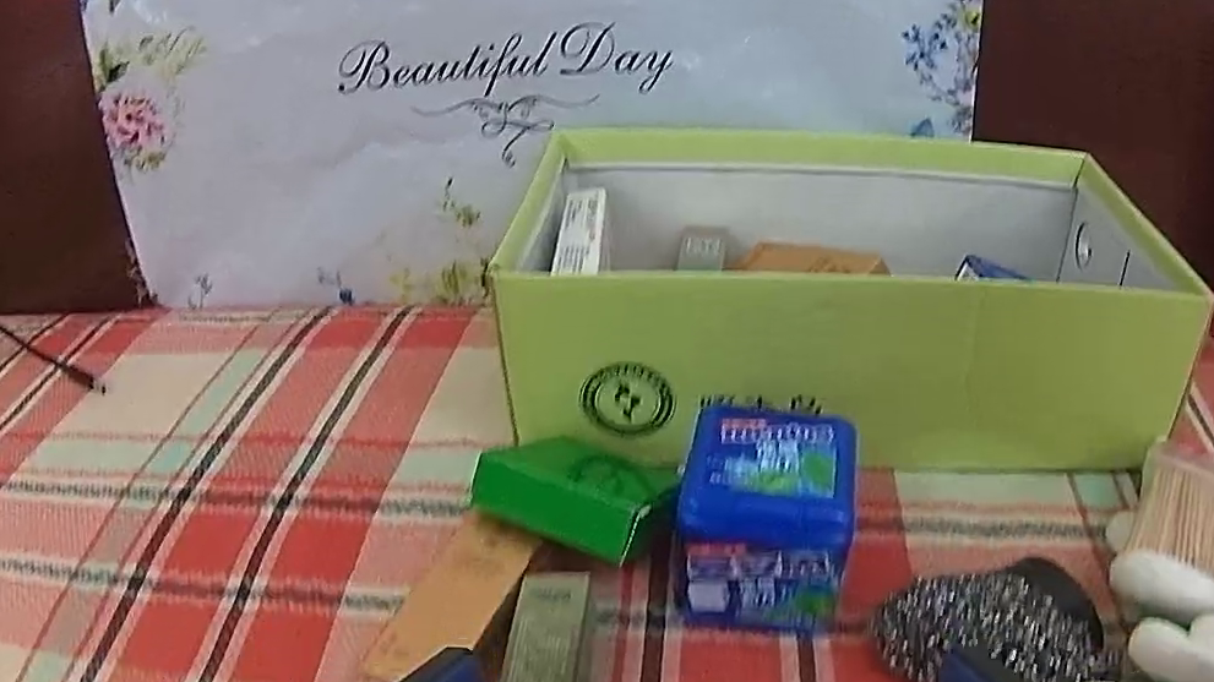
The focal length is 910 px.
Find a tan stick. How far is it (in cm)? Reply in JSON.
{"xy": [455, 604], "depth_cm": 27.8}
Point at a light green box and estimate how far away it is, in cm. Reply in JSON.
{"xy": [847, 359], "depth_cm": 33.5}
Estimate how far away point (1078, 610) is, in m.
0.279
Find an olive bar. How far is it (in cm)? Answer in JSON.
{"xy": [546, 671], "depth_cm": 25.9}
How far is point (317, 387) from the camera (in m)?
0.410
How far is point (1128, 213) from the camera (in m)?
0.385
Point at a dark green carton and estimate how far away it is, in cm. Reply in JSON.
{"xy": [577, 494], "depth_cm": 29.2}
